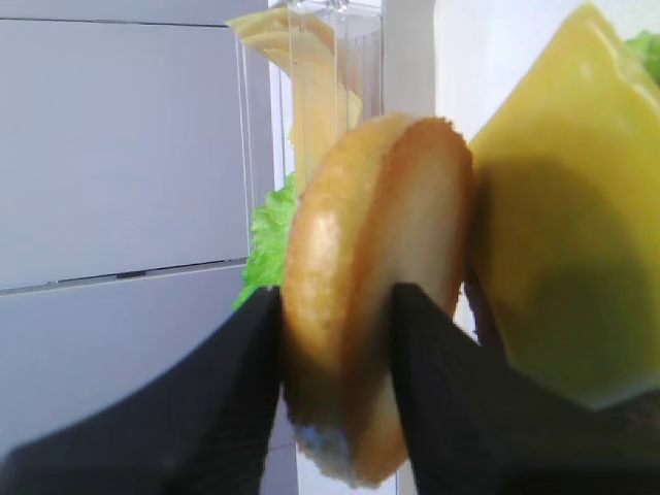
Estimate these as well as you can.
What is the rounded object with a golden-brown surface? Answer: It is a piece of bread that looks like a bun.
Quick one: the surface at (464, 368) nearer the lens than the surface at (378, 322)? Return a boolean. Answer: True
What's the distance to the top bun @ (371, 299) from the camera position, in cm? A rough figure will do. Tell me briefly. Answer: Around 11cm.
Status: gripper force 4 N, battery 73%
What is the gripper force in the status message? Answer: 4 N
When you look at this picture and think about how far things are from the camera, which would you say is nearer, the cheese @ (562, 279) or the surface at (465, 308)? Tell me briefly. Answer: Going with the cheese @ (562, 279).
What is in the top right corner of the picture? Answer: Something green and leafy, like lettuce
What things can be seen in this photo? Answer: A bread bun, yellow slices, green leaves, dark gripper fingers, a grey panel
